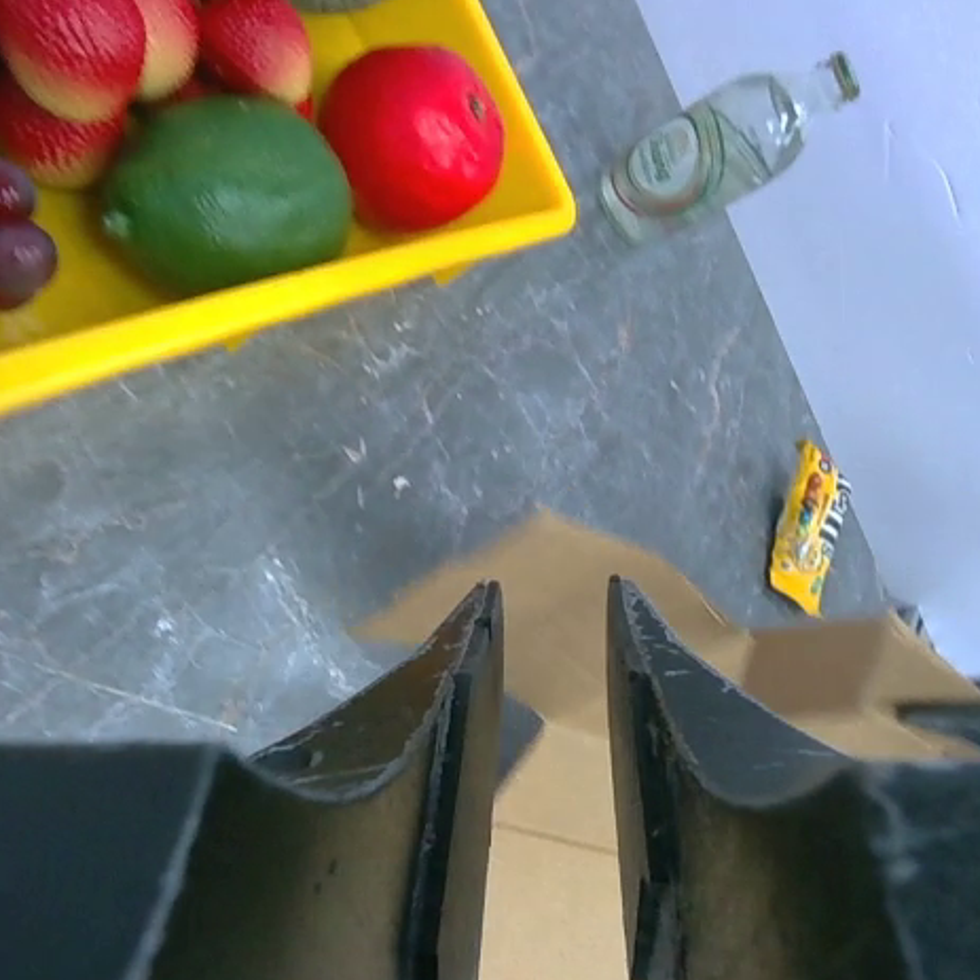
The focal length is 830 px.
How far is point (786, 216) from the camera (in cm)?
74.0
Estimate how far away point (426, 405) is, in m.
0.376
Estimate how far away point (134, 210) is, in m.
0.244
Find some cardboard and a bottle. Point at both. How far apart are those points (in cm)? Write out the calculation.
Cardboard: pixel (835, 676), depth ≈ 25.5 cm
Bottle: pixel (731, 142), depth ≈ 49.8 cm
Difference across the image ≈ 26.8 cm
Depth difference = 49.8 - 25.5 = 24.3 cm
Straight-line distance = √(difference across the image² + depth difference²) = √(26.8² + 24.3²) = 36.2 cm
